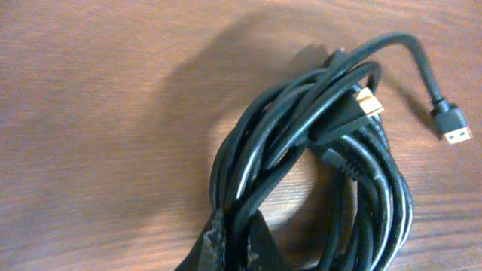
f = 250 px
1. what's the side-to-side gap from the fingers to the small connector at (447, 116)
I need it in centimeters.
right by 15.1 cm
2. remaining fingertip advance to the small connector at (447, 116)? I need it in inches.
3.7 in
